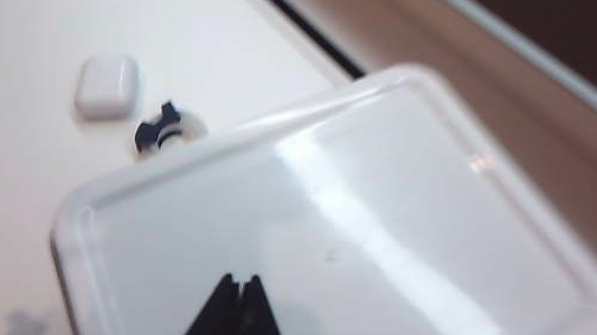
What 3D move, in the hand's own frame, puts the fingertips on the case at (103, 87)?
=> 0.141 m left, 0.131 m down, 0.284 m forward
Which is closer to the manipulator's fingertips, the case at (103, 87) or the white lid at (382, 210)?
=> the white lid
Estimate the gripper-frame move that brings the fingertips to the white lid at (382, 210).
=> 0.040 m right, 0.061 m down, 0.085 m forward
